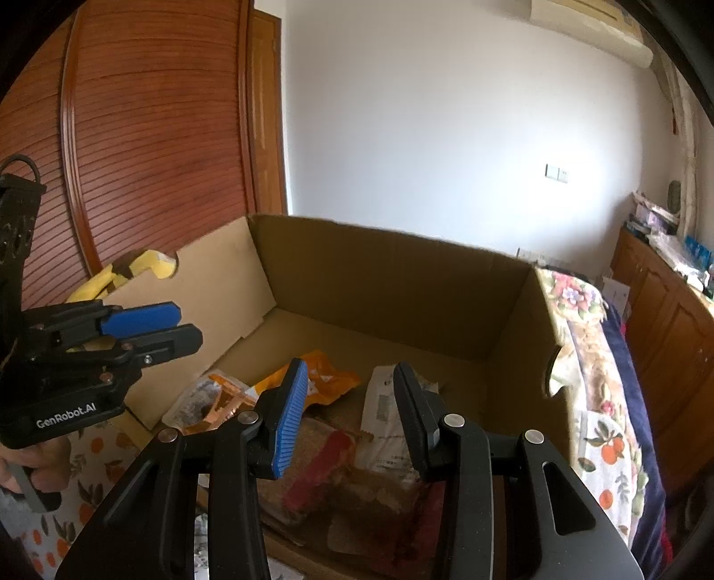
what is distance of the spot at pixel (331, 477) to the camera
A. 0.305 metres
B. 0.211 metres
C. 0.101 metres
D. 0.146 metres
D. 0.146 metres

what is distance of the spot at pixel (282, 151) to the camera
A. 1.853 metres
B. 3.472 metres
A. 1.853 metres

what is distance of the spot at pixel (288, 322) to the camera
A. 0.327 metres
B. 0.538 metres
A. 0.327 metres

